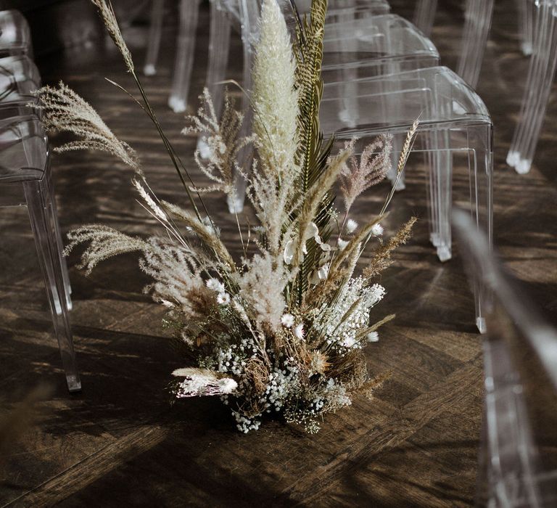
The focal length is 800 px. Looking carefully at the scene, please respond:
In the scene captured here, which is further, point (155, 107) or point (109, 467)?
point (155, 107)

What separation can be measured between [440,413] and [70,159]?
206 cm

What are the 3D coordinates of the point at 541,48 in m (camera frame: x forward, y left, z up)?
(2.91, -0.95, 0.74)

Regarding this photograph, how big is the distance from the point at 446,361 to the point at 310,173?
2.18 feet

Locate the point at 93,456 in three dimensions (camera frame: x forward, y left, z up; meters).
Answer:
(1.81, 0.42, -0.45)

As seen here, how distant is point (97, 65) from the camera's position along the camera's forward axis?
13.8 feet

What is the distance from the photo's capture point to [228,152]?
1719mm

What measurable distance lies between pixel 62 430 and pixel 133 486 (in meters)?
0.28

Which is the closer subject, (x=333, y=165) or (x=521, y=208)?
(x=333, y=165)

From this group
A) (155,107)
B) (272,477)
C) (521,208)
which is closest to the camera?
(272,477)

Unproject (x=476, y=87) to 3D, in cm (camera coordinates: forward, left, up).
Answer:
(369, -91, 76)

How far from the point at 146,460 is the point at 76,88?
103 inches

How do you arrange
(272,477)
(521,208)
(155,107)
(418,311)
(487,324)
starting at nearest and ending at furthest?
(487,324) → (272,477) → (418,311) → (521,208) → (155,107)

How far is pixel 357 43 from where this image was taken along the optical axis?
8.64ft

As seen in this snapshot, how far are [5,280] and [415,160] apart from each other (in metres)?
1.58

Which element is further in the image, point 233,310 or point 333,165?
point 233,310

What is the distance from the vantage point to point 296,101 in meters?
1.55

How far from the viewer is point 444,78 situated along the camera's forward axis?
7.29ft

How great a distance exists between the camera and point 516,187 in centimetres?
287

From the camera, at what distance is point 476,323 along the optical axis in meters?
2.18

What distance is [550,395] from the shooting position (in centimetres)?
87

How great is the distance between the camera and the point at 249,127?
9.15 ft

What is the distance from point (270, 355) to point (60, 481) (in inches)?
20.9
